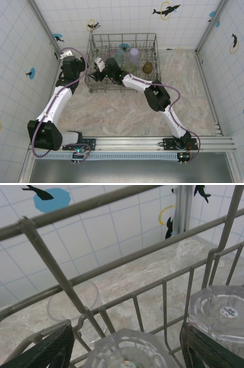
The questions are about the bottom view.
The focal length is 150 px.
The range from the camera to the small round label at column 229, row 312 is 5.0 inches.
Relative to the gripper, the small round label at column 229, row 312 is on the right.
